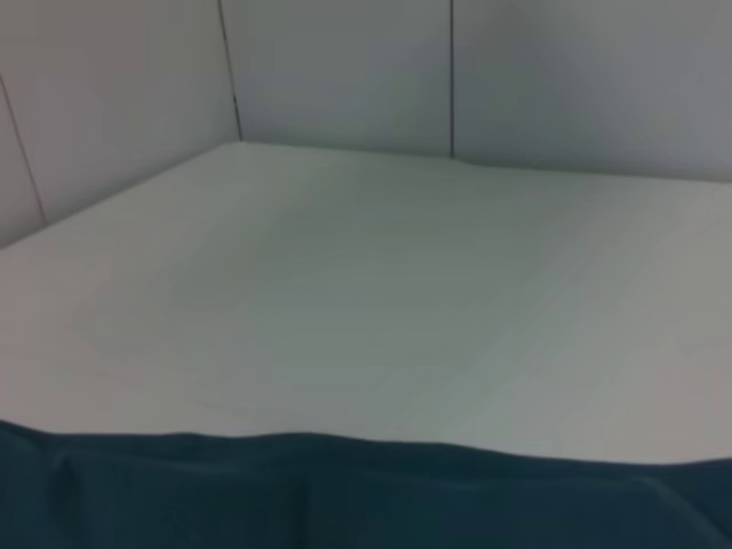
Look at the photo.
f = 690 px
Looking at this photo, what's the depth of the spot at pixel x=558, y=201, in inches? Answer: The depth is 32.2 inches.
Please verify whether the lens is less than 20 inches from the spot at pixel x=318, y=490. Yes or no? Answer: Yes.
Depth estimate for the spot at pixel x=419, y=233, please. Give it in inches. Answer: It's 30.1 inches away.
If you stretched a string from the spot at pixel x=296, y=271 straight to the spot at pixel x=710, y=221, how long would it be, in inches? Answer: Estimated: 17.2 inches.
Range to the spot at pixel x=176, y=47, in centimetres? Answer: Its depth is about 102.1 centimetres.
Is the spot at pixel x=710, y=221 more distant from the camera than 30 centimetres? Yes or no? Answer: Yes.
